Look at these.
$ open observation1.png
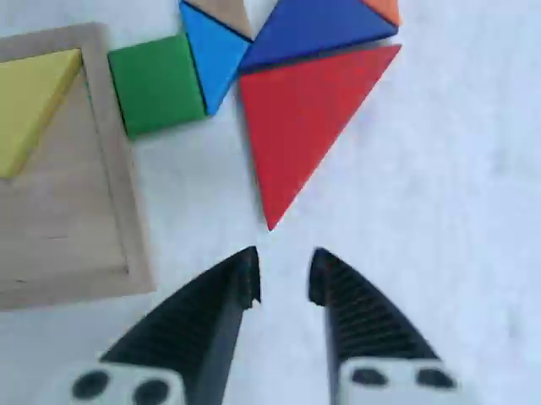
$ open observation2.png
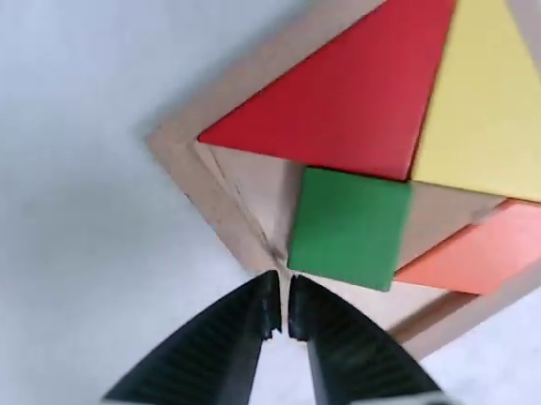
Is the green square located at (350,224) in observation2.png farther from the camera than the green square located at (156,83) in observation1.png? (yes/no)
No
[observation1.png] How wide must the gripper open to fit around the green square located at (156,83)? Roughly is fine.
0.04 meters
